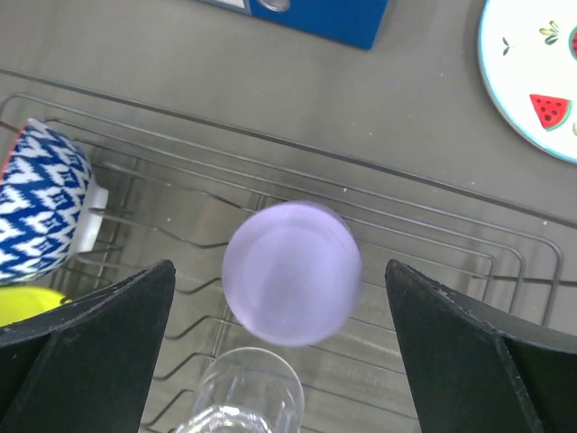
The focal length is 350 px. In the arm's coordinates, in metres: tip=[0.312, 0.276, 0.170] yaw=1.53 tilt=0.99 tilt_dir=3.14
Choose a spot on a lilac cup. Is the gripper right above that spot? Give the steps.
Lilac cup: at (290, 271)
Going straight down, the gripper lands at: (279, 267)
Error right in the image ≈ 0.005 m
Error up in the image ≈ -0.002 m
Image right, in the arm's axes = (cos(yaw), sin(yaw)) = (cos(1.53), sin(1.53)) = (0.041, 0.999)
Image up, in the arm's axes = (-sin(yaw), cos(yaw)) = (-0.999, 0.041)
Move = error right × image right + error up × image up = 0.005 × (0.041, 0.999) + (-0.002) × (-0.999, 0.041) = (0.002, 0.005) m
New position = tip + move = (0.312, 0.276) + (0.002, 0.005) = (0.314, 0.281) m
Distance to move = √(0.002² + 0.005²) = 0.005 m
Lined up (within 0.02 m)? 0.005 < 0.02, so yes
